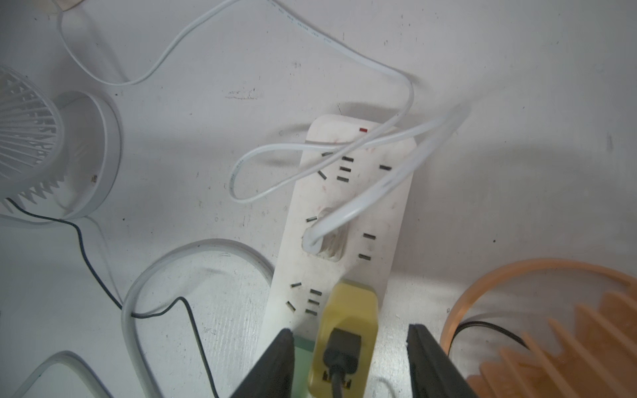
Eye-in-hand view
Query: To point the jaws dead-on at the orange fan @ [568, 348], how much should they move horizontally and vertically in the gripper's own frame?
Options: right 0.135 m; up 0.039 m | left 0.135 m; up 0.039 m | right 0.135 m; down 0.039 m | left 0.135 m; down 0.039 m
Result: right 0.135 m; down 0.039 m
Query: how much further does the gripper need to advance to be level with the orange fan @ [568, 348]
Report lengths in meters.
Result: 0.019 m.
